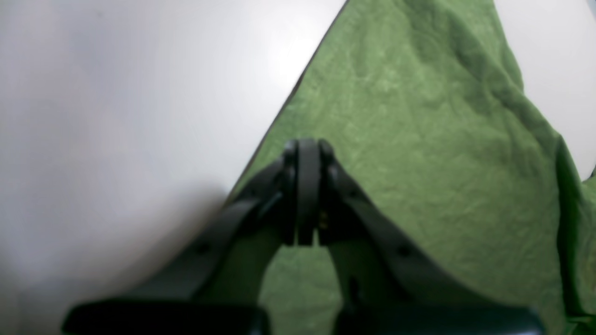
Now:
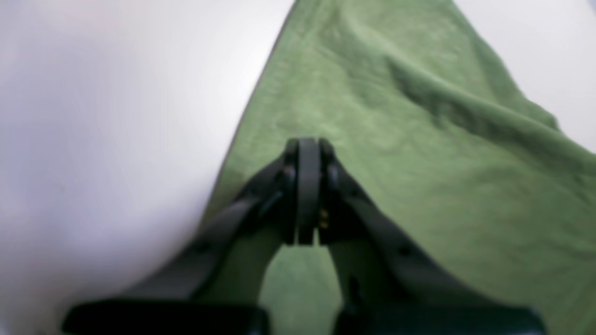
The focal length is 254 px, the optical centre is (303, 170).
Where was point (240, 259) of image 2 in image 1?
on the gripper
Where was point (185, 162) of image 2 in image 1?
[228, 21]
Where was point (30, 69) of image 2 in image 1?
out of view
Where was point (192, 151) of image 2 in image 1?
[236, 12]
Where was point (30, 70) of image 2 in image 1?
out of view
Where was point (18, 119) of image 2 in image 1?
out of view
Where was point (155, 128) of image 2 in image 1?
out of view
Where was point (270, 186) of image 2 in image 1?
on the gripper
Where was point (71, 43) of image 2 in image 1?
out of view
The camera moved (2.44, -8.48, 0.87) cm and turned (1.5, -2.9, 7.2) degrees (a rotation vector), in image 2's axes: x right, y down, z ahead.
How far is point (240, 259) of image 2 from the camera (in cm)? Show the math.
Same point in image 1: it moves with the camera, so can't triangulate
Depth ≈ 7.1 cm
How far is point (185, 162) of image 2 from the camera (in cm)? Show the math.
Same point in image 1: (228, 21)
Lens distortion: small
Corrected for the turn = (228, 21) rotated by (-1.5, 2.9, -7.2) degrees = (226, 41)
Disparity in y = 41 − 162 = -121 px
Pixels from centre = 41 − 170 = -129 px
Depth = (focal length × move down − pixels from centre × move ahead) / disparity = (254 × (-8.48) − (-129) × 0.87) / (-121) = (-2153.92 − (-112.23)) / (-121) = -2041.69 / (-121) = 16.9 cm
